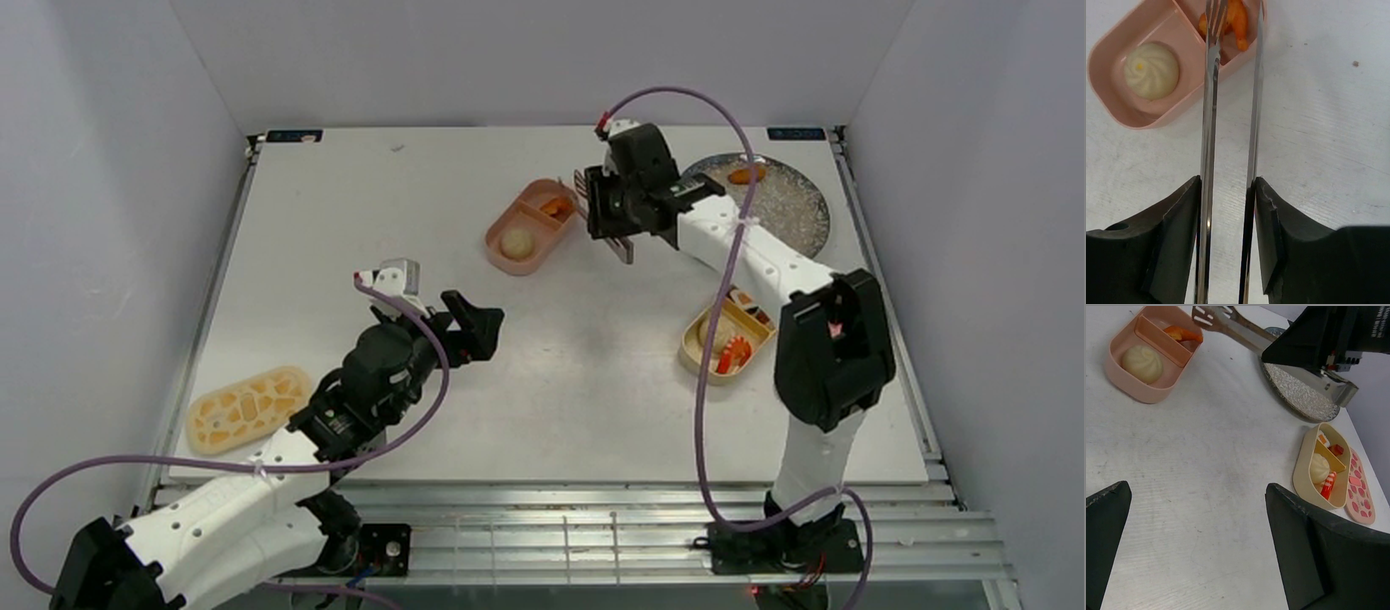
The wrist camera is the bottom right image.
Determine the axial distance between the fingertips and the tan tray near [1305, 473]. approx. 17.6 cm
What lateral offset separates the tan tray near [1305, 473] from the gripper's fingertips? right by 17.9 cm
